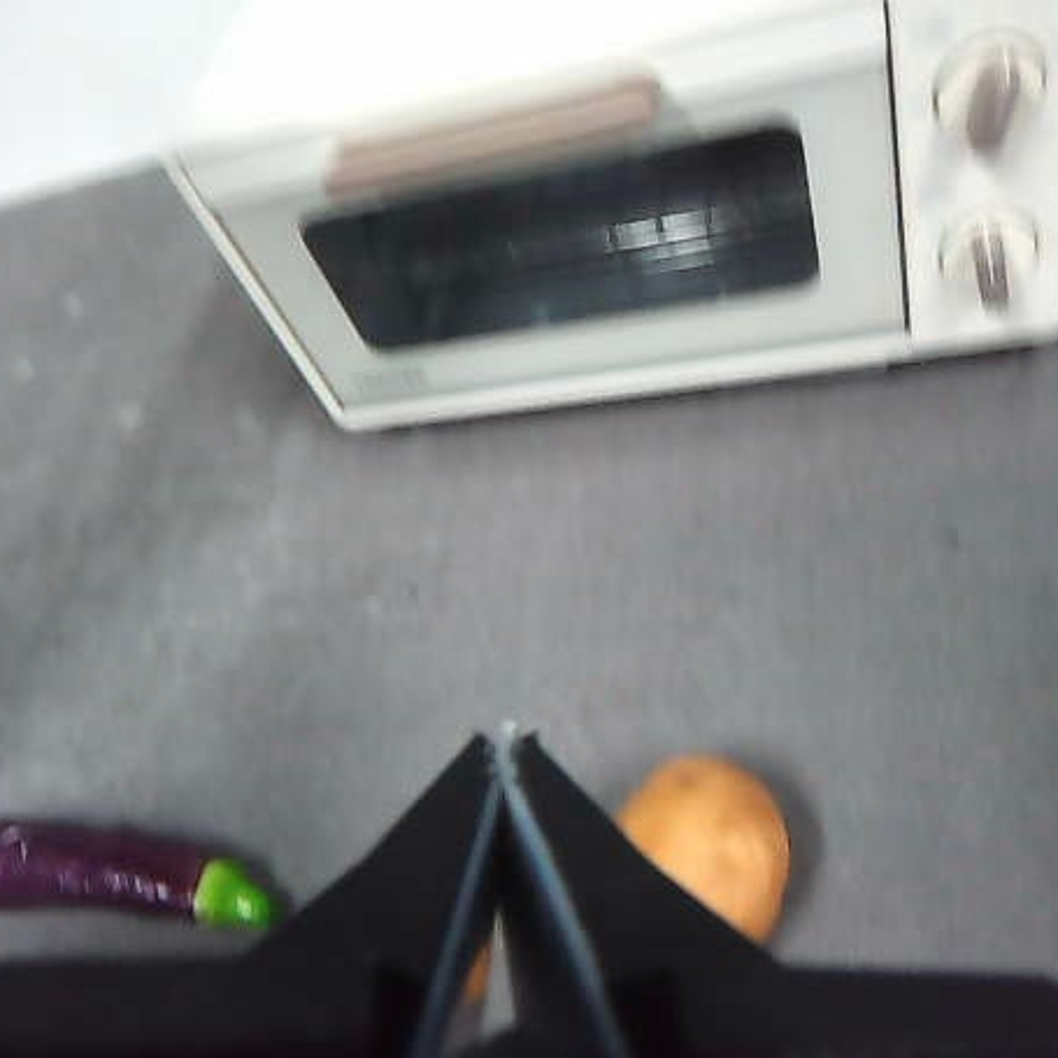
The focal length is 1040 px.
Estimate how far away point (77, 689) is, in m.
0.552
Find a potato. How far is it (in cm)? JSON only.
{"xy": [708, 824], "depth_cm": 34.9}
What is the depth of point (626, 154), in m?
0.416
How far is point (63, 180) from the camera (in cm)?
92.2
